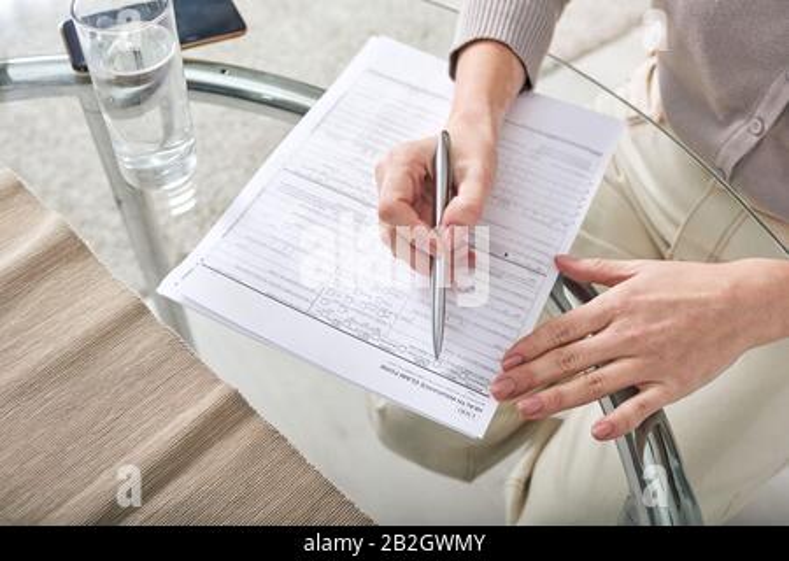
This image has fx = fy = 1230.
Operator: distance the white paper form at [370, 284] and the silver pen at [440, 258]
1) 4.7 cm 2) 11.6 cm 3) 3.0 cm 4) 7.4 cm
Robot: 1
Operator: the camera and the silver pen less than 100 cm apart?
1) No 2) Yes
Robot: 2
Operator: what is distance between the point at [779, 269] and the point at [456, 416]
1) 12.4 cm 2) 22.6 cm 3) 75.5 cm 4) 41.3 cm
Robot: 2
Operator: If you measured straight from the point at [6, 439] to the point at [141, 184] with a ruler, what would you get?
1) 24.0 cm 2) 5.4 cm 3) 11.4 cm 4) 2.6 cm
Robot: 1
